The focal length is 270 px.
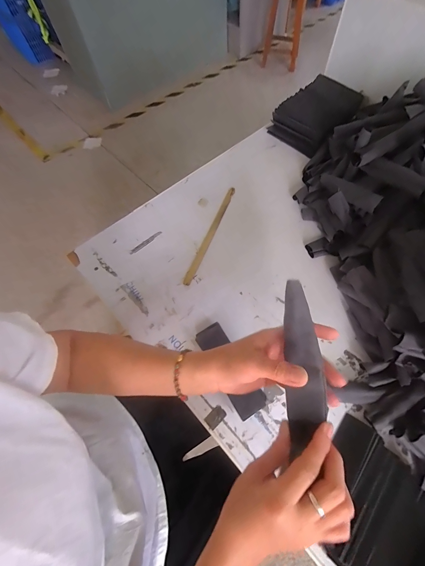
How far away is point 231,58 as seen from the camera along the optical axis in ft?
7.358

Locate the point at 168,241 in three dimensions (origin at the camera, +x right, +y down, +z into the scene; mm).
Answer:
(-93, -93, 592)

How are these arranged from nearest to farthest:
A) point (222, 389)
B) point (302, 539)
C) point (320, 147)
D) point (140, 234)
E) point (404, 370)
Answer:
point (302, 539) → point (222, 389) → point (404, 370) → point (140, 234) → point (320, 147)

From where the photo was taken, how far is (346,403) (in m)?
0.440

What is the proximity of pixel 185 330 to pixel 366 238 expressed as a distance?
378 millimetres

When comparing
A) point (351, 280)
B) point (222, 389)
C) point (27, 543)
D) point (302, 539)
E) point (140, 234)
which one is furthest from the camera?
point (140, 234)

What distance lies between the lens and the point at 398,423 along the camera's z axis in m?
0.399

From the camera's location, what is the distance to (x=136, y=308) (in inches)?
21.02

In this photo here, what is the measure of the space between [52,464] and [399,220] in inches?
22.49

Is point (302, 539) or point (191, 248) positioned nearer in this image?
point (302, 539)

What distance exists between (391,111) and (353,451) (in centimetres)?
62.8

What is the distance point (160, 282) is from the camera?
55.2cm

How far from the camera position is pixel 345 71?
695 millimetres

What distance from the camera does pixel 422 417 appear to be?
15.19 inches

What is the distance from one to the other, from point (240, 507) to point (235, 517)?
0.011m

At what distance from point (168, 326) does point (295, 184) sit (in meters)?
0.453

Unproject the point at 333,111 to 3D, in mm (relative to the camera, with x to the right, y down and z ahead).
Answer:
(344, -491, 720)

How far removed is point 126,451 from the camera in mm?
397

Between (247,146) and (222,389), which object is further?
(247,146)

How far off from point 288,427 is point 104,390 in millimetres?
239

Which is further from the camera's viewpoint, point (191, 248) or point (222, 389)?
point (191, 248)

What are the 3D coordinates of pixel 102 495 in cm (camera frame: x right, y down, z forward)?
(-12.8, 25.0, 34.7)

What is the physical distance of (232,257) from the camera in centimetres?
57.5
